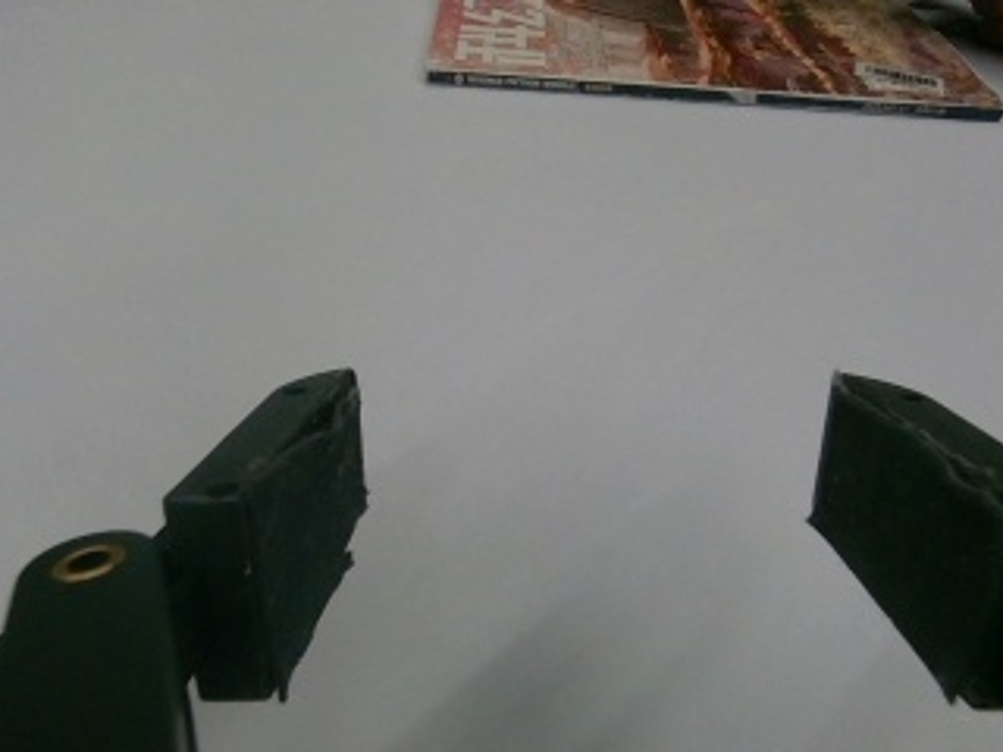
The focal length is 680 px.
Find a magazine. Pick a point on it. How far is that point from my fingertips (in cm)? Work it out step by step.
Where the fingertips would meet: at (581, 422), depth ≈ 11.4 cm
Magazine: at (706, 54), depth ≈ 32.0 cm
Forward = object depth - fingertip depth = 32.0 - 11.4 = 20.6 cm
Right of the fingertips ≈ 7.7 cm
Down from the fingertips ≈ -16.0 cm
Straight-line distance = sqrt(forward^2 + right^2 + down^2) = sqrt(20.6^2 + 7.7^2 + (-16.0)^2) = 27.2 cm
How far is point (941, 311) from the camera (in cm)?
21.3
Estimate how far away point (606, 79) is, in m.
0.297
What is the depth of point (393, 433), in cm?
16.7
